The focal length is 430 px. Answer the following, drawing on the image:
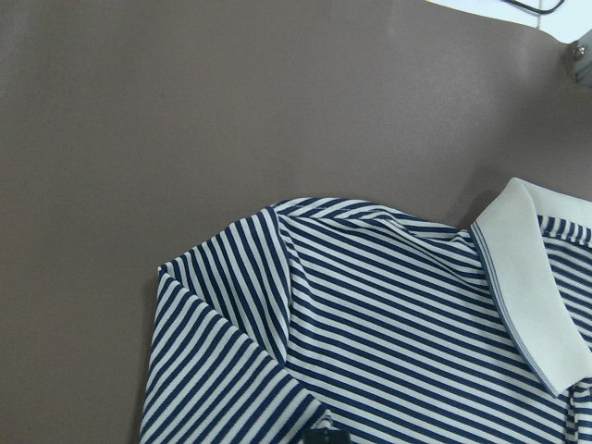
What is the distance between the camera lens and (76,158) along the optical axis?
23.0 cm

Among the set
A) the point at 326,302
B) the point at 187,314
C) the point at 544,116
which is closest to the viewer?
the point at 187,314

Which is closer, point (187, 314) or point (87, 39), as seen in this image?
point (187, 314)

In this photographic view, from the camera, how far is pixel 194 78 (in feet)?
0.817

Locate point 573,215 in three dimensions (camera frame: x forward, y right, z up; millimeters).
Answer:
(259, 167, 5)

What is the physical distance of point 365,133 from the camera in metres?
0.258

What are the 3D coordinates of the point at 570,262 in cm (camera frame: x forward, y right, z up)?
(26.0, 16.6, -2.3)

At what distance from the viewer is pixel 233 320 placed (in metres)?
0.220

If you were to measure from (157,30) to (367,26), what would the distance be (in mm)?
129

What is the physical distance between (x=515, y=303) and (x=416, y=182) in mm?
88

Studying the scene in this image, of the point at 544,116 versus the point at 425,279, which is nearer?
the point at 425,279

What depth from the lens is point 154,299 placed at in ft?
0.729

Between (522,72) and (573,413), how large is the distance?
21.0 cm

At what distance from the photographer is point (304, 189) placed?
24.6 cm

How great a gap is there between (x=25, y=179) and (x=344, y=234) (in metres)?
0.172

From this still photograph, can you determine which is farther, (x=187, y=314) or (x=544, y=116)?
(x=544, y=116)

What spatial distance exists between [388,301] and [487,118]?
0.134m

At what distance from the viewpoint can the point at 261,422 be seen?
7.32 inches

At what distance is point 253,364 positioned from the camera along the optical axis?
19.5cm

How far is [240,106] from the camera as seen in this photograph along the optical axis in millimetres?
250

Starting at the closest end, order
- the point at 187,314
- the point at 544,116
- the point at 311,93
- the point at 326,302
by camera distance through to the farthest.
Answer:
the point at 187,314 → the point at 326,302 → the point at 311,93 → the point at 544,116

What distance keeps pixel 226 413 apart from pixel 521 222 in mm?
187

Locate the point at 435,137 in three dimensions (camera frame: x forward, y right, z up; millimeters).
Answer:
(264, 85, 53)
